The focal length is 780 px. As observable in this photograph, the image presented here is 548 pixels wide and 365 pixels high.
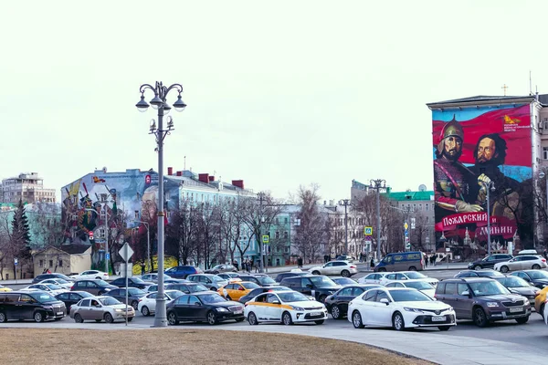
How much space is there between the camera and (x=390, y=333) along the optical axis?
22.8m

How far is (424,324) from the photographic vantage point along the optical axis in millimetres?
23672

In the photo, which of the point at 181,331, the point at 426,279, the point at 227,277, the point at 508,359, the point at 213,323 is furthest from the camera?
the point at 227,277

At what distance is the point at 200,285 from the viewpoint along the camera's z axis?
4166cm

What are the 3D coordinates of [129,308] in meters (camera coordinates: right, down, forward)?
(-6.47, 5.65, 34.88)

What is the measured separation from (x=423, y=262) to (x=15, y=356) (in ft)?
159

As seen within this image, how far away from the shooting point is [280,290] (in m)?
31.1

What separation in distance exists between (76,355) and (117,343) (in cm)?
249

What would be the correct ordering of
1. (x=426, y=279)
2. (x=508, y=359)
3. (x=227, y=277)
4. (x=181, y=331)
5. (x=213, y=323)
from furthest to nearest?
1. (x=227, y=277)
2. (x=426, y=279)
3. (x=213, y=323)
4. (x=181, y=331)
5. (x=508, y=359)

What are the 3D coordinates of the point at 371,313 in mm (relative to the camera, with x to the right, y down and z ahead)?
(3162, 4260, 25375)

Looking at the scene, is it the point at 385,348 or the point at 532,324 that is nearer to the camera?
the point at 385,348

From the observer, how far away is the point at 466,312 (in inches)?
1022

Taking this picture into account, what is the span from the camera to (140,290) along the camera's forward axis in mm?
41594

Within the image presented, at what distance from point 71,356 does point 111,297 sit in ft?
71.1

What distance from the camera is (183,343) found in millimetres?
19812

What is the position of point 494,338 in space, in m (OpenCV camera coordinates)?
(6.20, 4.40, 21.94)

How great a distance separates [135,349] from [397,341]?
6556 millimetres

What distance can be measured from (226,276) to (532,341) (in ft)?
115

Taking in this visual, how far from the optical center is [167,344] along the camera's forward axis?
1961 cm

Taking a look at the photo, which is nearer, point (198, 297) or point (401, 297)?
point (401, 297)

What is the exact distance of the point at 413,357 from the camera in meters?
16.7

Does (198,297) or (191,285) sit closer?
(198,297)

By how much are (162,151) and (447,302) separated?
11502 millimetres
